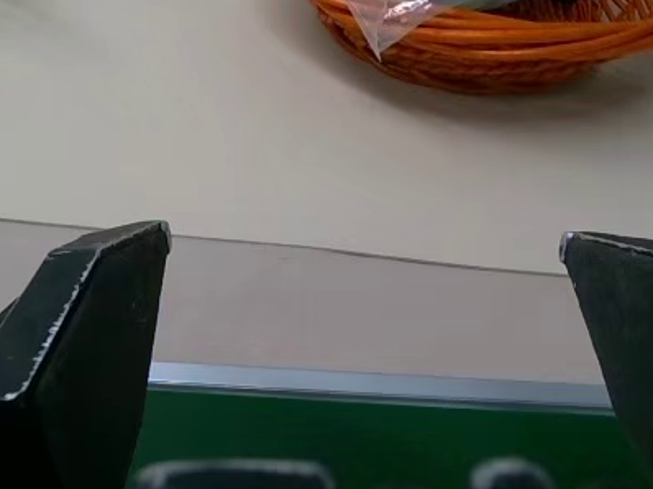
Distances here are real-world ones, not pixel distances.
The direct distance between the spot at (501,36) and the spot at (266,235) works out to 14 centimetres.
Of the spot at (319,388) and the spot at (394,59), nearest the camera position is the spot at (319,388).
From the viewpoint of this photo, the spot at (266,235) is 25 centimetres away.
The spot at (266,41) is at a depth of 35 centimetres.
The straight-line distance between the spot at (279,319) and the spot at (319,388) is 10 centimetres.
